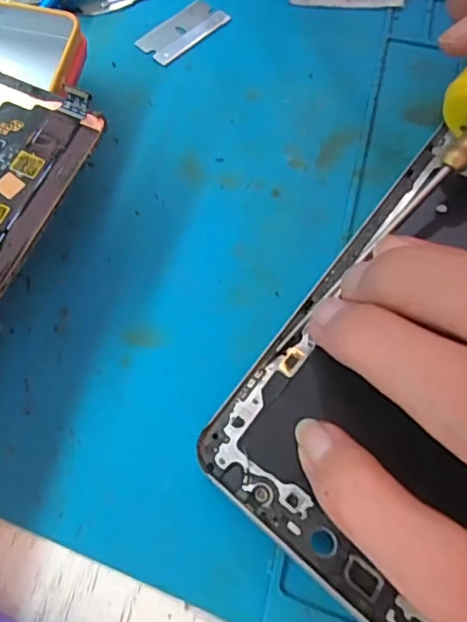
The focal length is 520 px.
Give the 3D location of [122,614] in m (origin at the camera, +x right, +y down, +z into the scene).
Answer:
(-0.028, 0.072, 0.140)

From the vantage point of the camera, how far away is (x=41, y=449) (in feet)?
0.48

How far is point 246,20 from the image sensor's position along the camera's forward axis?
0.21m

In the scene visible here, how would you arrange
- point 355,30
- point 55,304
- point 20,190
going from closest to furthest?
point 20,190 → point 55,304 → point 355,30

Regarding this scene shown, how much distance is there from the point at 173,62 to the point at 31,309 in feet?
0.37

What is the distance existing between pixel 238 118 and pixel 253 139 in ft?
0.04

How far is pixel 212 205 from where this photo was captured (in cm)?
17.5

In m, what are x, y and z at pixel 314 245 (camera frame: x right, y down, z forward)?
(0.025, -0.022, 0.173)

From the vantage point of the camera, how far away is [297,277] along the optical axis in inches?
6.66

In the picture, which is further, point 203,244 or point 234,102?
point 234,102

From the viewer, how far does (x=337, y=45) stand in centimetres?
20.5

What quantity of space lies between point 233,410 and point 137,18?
0.16 m

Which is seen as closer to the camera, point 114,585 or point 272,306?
point 114,585

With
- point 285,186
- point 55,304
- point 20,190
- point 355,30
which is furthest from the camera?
point 355,30

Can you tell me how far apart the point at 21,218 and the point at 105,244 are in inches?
1.44

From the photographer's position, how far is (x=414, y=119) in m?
0.19

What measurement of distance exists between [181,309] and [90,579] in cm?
7.4

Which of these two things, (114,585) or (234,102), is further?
(234,102)

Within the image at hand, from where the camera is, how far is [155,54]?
194 millimetres

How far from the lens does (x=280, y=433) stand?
0.15 metres

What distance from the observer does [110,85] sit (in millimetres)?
188

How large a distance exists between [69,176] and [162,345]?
58 mm

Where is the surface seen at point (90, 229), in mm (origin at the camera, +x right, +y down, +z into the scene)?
(-48, -28, 168)
